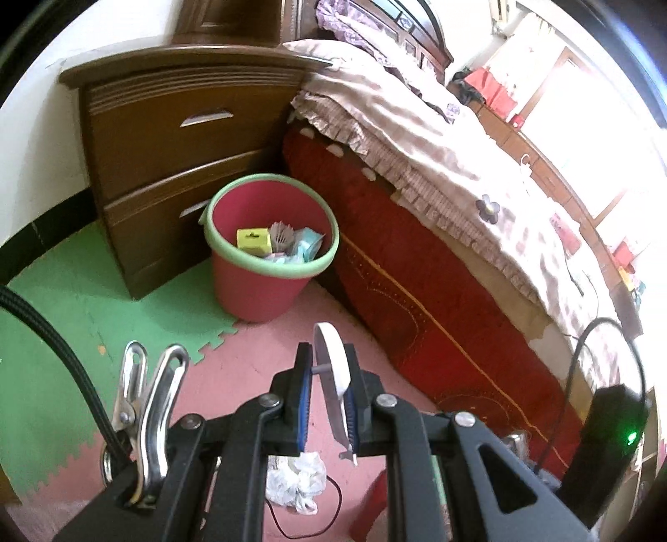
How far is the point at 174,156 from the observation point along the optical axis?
1.053 ft

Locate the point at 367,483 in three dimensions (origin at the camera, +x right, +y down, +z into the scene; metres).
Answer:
(0.101, 0.461, 0.451)

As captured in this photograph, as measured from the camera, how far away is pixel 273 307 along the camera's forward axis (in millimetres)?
515

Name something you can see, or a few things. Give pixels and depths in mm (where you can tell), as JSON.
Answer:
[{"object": "white disc", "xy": [332, 366], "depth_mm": 102}, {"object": "red bin", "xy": [267, 254]}, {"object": "dresser", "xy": [167, 137], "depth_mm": 282}]

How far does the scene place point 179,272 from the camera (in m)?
0.563

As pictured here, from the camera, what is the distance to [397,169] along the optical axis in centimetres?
40.1

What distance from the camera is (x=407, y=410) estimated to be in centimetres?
7.4

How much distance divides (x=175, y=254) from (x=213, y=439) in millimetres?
546

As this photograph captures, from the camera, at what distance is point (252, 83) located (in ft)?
1.027

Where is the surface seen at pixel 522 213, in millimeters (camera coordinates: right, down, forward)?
(357, -126, 342)

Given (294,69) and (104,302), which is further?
(104,302)

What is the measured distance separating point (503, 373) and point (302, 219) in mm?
576

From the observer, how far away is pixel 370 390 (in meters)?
0.090

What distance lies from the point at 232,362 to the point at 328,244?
0.321m

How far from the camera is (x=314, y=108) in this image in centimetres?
39.5

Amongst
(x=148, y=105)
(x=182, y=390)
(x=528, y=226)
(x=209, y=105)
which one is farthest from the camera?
(x=182, y=390)

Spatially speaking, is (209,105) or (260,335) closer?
(209,105)

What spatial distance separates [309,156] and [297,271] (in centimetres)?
26.7
